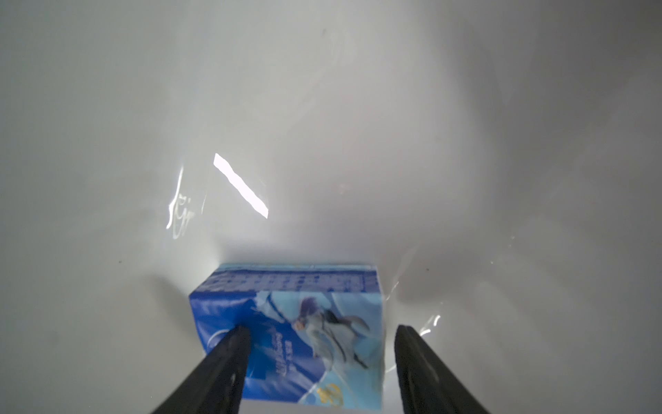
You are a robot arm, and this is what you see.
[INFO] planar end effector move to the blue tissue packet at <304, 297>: Left by 8 mm, up by 20 mm
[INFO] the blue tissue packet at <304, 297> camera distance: 88 mm
